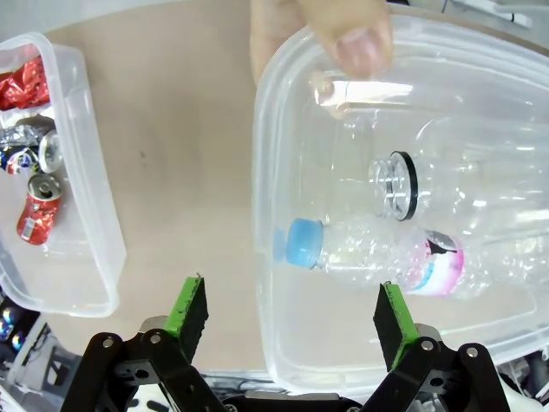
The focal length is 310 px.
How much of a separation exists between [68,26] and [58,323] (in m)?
0.53

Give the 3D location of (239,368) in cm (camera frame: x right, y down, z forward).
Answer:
(-6.6, 30.8, 54.3)

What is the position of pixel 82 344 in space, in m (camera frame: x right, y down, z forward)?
(-0.397, 0.286, 0.523)

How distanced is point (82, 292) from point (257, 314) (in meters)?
0.26

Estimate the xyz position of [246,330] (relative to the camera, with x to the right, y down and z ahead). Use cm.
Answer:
(-4.6, 20.3, 48.9)

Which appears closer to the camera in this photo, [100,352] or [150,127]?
[100,352]

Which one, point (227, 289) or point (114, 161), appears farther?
point (227, 289)

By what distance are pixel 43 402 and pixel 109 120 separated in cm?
261.2

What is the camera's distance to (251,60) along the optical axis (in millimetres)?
302

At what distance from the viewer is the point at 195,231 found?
0.40 meters

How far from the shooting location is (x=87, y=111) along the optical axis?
12.25 inches

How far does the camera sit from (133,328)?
48.8 centimetres

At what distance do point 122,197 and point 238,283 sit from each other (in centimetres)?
19.9

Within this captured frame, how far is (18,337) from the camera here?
1330 millimetres

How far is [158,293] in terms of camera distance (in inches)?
17.66

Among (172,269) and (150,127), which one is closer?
(150,127)

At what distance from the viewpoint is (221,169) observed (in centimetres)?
35.9

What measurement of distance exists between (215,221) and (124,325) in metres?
0.29

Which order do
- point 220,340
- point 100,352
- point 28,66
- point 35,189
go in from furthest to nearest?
1. point 220,340
2. point 35,189
3. point 28,66
4. point 100,352

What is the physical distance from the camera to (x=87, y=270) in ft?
1.37

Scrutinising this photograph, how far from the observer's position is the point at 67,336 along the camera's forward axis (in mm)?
513

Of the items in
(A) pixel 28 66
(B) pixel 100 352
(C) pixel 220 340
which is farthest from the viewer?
(C) pixel 220 340

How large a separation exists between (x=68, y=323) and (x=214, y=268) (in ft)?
1.17
